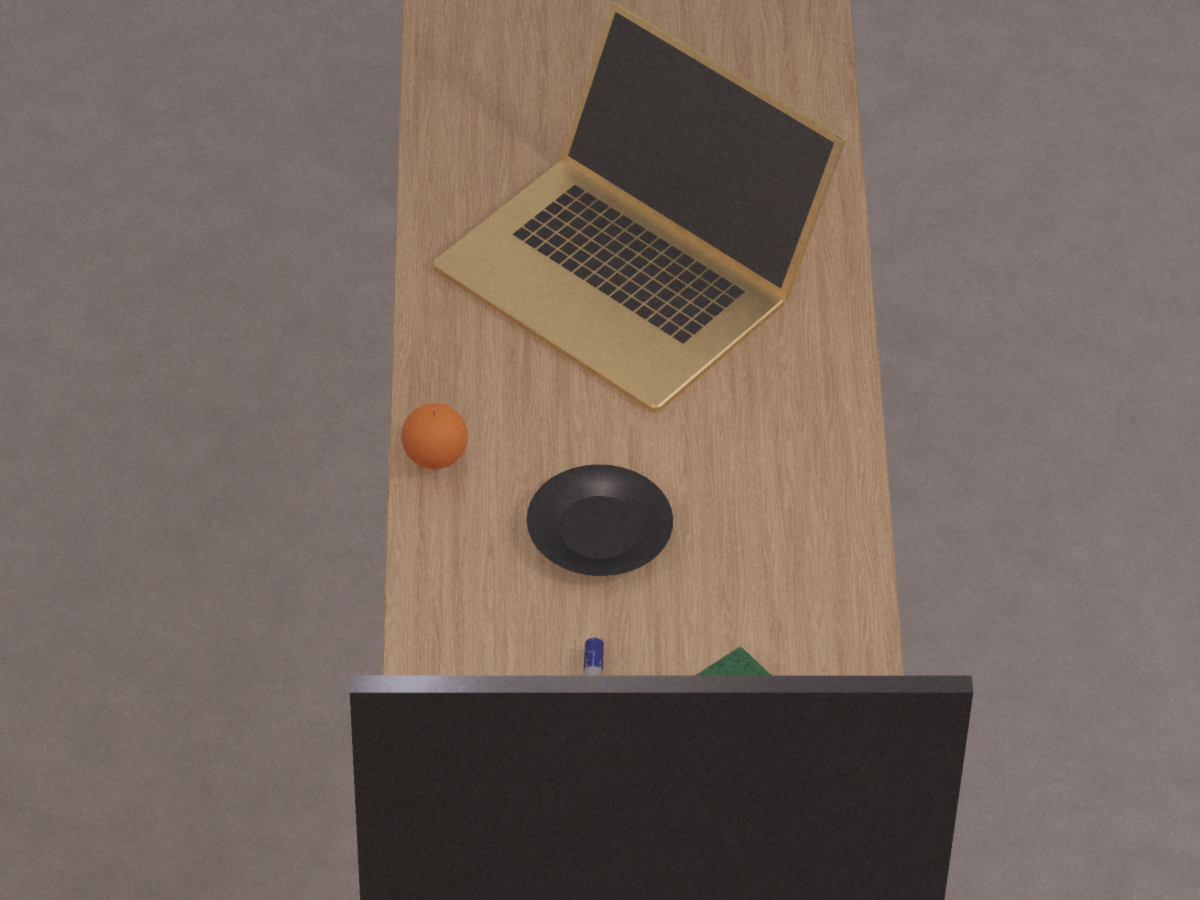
The z-distance from the camera to the plate seen at [599, 520] is 442 centimetres.
The segment joining the spot at pixel [378, 261] and the laptop seen at [655, 217] has a length of 129 centimetres.
Along the depth axis, the spot at pixel [205, 360] lies beyond the spot at pixel [625, 849] by 190 centimetres.
Between the laptop seen at [655, 217] and the spot at pixel [939, 267], the one that lies farther from the camera is the spot at pixel [939, 267].
Seen from the camera, the spot at pixel [849, 26] lies at a depth of 497 centimetres.
